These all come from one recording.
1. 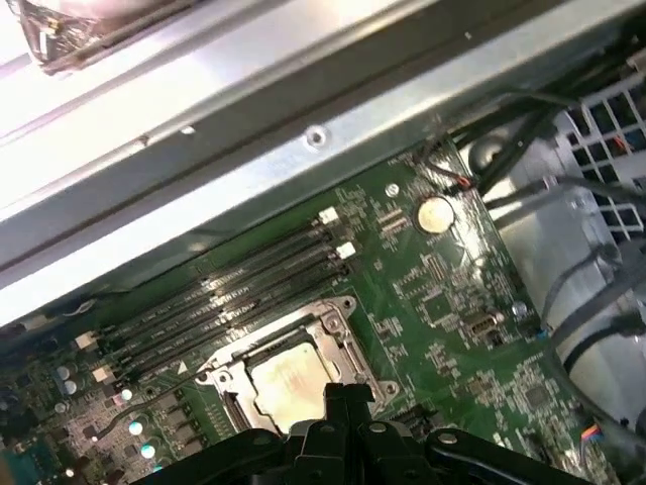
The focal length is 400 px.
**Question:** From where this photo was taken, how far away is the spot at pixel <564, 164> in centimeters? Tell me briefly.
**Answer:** Somewhere near 24.8 centimetres.

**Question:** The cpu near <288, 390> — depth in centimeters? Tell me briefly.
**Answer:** Maybe 22.6 centimetres.

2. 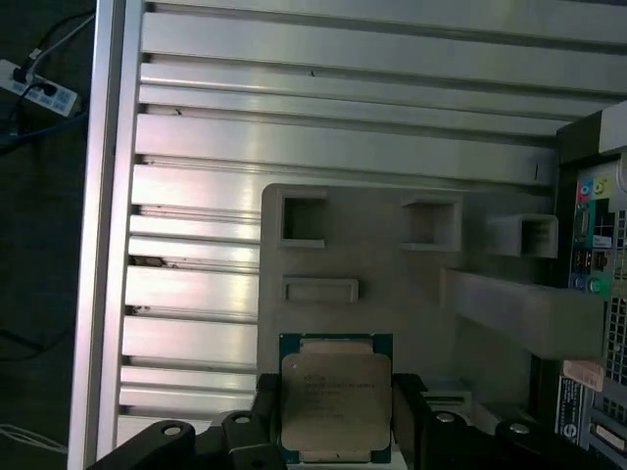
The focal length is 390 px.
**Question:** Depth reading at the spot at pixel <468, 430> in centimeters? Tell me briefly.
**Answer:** Roughly 11.1 centimetres.

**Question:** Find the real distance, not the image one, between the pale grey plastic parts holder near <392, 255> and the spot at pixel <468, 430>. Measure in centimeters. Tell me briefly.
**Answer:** Around 19.6 centimetres, point to point.

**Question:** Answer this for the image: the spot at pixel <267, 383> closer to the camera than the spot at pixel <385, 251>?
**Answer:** yes

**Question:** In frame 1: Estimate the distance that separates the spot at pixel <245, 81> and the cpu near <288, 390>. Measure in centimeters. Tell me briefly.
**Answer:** 19.0 centimetres

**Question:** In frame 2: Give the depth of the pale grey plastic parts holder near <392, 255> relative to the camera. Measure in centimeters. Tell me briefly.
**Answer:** I'd say 30.2 centimetres.

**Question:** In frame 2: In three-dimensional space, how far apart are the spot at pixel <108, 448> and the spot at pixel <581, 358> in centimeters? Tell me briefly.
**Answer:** 33.0 centimetres or so.

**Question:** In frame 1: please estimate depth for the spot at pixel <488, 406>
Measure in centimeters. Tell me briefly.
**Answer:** Approximately 23.5 centimetres.

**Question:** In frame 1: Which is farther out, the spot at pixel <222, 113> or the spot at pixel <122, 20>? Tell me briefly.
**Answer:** That would be the spot at pixel <122, 20>.

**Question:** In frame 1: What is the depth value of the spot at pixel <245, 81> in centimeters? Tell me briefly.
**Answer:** Its depth is about 25.2 centimetres.

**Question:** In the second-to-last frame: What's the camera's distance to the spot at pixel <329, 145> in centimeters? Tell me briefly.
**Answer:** Looks like 8.1 centimetres.

